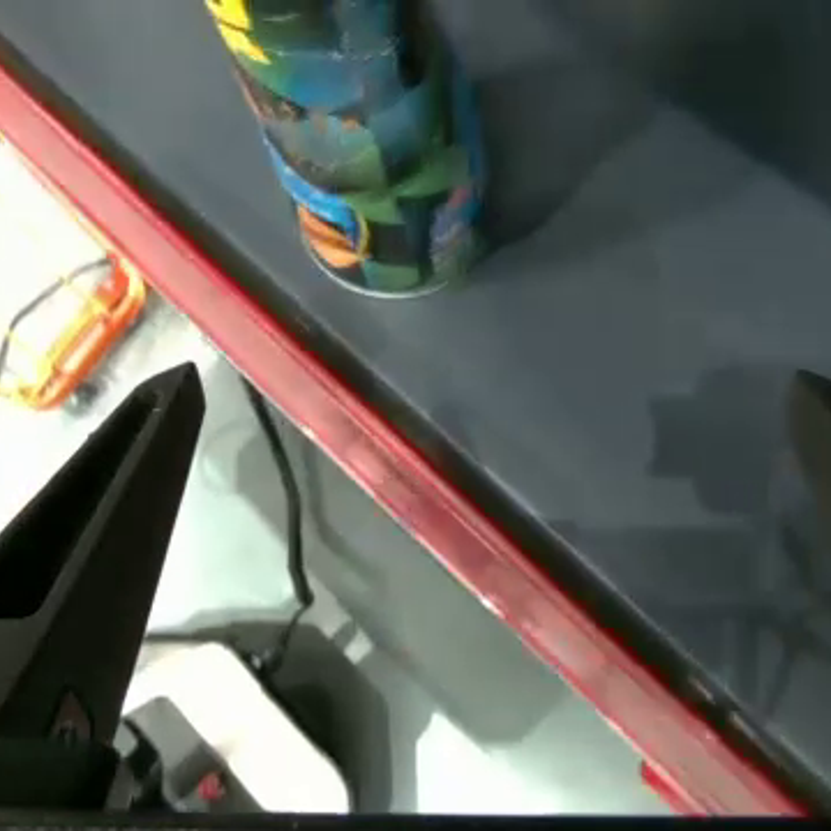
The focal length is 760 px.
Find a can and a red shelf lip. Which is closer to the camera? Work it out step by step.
Can: pixel (347, 70), depth ≈ 16.8 cm
Red shelf lip: pixel (712, 783), depth ≈ 21.9 cm
Depths: 16.8 < 21.9
Closer to the camera: can
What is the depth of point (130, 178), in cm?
28.6
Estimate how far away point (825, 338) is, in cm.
24.2
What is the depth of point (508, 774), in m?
1.008
